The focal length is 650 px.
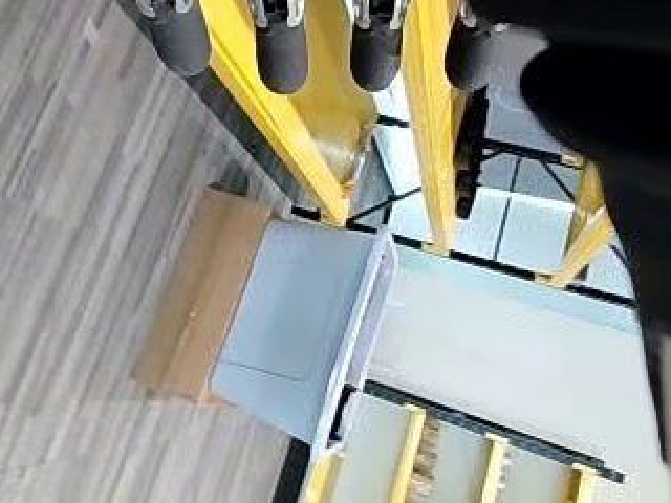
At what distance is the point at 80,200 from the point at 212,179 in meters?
0.417

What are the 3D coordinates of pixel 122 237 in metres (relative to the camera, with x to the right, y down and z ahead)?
(-0.374, -0.025, 1.143)

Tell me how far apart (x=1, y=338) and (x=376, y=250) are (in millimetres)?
692

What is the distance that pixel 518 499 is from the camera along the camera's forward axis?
2483 mm

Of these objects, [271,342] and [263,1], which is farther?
[271,342]

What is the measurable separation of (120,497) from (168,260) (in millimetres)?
509

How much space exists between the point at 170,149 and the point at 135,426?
58.4 centimetres

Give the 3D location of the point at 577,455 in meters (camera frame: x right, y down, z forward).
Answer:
(0.866, 0.727, 2.451)

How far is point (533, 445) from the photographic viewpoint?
2.468 metres

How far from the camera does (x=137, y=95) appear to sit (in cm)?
106.7

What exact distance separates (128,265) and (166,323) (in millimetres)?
194

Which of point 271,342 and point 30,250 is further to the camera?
point 271,342

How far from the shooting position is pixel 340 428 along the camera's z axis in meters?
1.455

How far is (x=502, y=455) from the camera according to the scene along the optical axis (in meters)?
2.506

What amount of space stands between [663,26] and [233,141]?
143.3 cm

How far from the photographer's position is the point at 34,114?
0.865 m

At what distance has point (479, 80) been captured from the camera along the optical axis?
179 mm

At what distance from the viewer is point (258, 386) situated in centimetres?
129.3

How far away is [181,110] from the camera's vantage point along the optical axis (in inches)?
47.56

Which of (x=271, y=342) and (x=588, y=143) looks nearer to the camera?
(x=588, y=143)

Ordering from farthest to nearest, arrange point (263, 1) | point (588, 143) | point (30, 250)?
point (30, 250) > point (263, 1) > point (588, 143)

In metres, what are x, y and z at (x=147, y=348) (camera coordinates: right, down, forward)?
(-0.376, 0.193, 1.323)

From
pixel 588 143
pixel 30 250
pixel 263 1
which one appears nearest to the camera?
pixel 588 143
